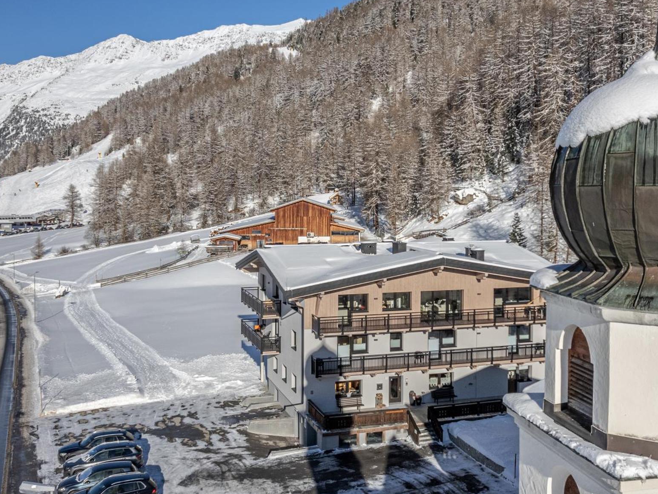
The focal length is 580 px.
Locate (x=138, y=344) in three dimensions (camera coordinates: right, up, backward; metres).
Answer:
(-14.42, -7.37, -43.43)

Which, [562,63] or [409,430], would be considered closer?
[409,430]

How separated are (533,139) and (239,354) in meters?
53.5

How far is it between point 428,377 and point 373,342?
3.35m

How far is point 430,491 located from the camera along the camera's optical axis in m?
21.7

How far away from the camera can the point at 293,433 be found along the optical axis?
1127 inches

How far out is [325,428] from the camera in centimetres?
2571

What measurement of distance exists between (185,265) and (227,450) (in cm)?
4655

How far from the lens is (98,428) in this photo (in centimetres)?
2870

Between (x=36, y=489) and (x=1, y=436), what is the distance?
549 inches

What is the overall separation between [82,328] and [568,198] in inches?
1915

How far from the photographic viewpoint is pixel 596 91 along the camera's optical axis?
7.06 m

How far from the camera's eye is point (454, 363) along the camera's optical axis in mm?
27755

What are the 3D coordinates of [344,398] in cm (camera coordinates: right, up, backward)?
(73, -719, -2735)

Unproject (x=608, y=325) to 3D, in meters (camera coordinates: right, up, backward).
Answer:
(3.22, -0.90, -6.68)

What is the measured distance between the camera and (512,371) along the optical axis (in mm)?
29672

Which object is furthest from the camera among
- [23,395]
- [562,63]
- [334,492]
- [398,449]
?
[562,63]

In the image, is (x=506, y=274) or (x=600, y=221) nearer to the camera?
(x=600, y=221)

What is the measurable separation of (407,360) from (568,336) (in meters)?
20.0

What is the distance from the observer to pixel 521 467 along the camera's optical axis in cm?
869

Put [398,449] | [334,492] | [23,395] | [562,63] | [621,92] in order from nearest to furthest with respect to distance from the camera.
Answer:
[621,92]
[334,492]
[398,449]
[23,395]
[562,63]

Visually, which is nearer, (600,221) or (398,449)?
(600,221)

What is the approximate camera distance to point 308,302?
2739 cm
